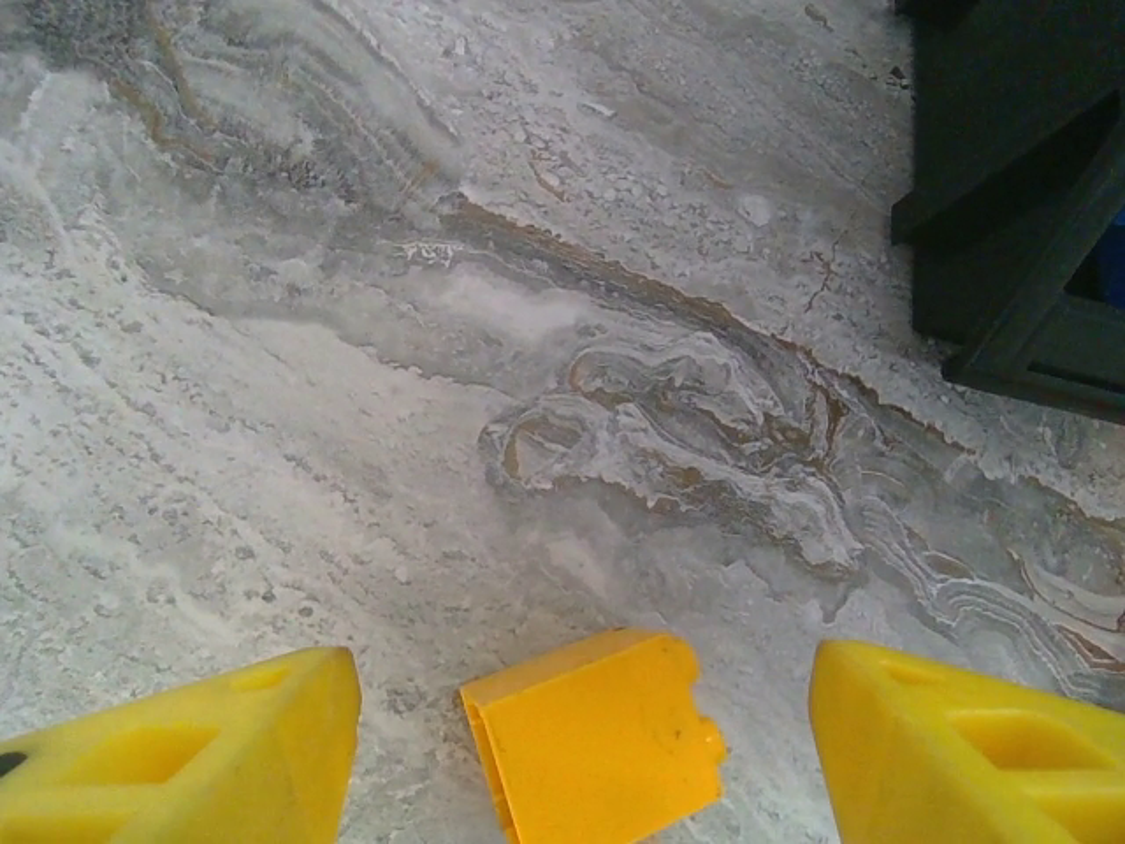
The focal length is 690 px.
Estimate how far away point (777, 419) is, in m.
0.187
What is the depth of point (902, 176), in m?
0.222
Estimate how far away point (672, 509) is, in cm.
17.3
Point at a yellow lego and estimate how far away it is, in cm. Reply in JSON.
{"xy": [595, 735], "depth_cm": 12.7}
